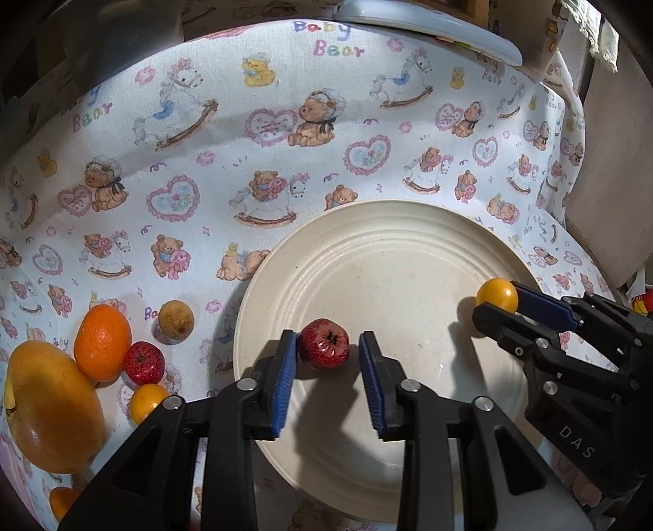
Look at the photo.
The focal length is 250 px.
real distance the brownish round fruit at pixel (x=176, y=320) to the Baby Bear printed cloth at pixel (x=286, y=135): 12 centimetres
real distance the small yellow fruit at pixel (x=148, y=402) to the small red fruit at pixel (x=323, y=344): 10 centimetres
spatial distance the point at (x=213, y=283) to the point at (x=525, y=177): 32 centimetres
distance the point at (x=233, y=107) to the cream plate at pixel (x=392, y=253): 13 centimetres
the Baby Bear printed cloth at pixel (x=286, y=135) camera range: 13 centimetres
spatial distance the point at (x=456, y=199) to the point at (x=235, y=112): 20 centimetres
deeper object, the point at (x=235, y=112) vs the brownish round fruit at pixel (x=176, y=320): The brownish round fruit at pixel (x=176, y=320)
